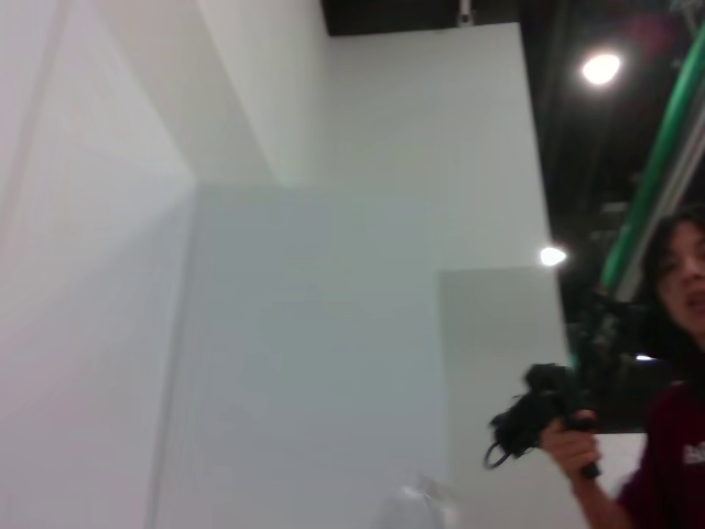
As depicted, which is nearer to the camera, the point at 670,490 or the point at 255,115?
the point at 670,490

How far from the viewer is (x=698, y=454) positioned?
1.071 m

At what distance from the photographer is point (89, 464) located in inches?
29.20

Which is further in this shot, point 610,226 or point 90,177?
point 610,226

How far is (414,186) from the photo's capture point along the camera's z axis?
228.8 cm

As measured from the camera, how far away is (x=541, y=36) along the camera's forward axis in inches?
147.31

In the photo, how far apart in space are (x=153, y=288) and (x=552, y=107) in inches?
146.80

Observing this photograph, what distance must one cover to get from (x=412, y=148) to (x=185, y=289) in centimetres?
149.3

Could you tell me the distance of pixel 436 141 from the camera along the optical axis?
2.366 m

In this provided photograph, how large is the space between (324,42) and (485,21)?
63.5 cm

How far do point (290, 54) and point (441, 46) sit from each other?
851mm

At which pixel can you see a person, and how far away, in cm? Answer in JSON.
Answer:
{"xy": [685, 435], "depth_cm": 110.5}

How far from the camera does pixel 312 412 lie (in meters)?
0.945

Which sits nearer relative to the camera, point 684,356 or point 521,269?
point 684,356

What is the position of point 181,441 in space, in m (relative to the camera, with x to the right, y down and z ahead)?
(-0.227, 0.240, 0.932)

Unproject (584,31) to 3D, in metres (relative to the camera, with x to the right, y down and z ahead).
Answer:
(1.297, -1.283, 3.679)

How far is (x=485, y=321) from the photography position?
2030 millimetres

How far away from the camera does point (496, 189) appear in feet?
7.346
